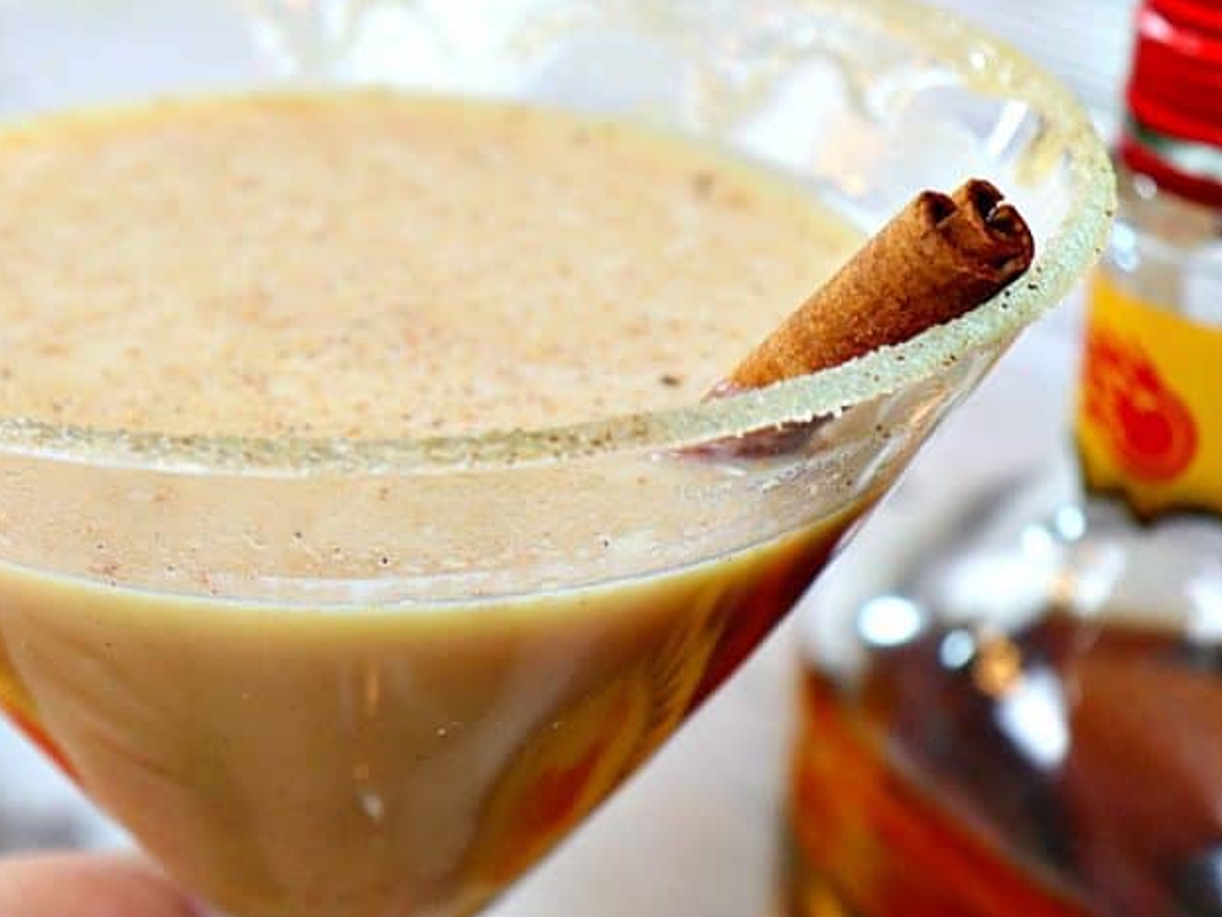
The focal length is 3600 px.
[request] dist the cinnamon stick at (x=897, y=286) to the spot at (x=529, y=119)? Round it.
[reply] 8 centimetres
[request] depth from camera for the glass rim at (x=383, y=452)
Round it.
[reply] 23 centimetres
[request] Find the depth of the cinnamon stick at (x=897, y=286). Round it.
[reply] 25 centimetres
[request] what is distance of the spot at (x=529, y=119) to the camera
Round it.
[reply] 32 centimetres
